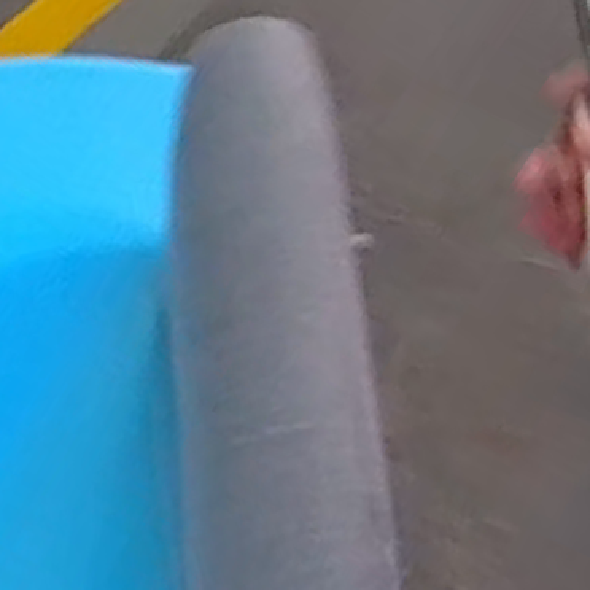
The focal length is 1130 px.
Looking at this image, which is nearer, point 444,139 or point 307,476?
point 307,476

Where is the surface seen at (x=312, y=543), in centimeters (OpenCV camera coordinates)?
(0.8, 10.4, 48.5)

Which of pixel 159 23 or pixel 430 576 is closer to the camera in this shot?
pixel 430 576

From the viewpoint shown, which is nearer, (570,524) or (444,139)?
(570,524)

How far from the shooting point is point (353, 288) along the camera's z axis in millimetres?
557

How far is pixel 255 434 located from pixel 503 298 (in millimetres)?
1165

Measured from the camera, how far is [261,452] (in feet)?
1.657

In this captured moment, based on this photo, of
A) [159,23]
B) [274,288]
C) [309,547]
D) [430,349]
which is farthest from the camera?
[159,23]

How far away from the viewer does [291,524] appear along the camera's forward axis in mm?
489

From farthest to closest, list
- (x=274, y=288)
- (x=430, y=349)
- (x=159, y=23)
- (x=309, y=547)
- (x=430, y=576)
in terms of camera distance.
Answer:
1. (x=159, y=23)
2. (x=430, y=349)
3. (x=430, y=576)
4. (x=274, y=288)
5. (x=309, y=547)

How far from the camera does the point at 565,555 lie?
146.3cm

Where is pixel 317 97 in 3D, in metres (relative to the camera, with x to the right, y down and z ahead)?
(0.012, -0.105, 0.595)

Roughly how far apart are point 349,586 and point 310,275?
5.74 inches

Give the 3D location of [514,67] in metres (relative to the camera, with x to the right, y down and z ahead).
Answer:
(0.368, -0.381, 1.852)

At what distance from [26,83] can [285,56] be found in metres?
0.317

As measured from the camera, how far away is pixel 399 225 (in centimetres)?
165.7

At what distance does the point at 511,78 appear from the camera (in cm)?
184.8

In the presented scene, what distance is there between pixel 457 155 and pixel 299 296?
1197mm

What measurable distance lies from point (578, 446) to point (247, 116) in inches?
42.93

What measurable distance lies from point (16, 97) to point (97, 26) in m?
0.956

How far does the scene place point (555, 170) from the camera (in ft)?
2.080

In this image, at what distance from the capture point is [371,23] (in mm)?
1815

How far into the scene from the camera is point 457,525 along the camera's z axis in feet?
4.801
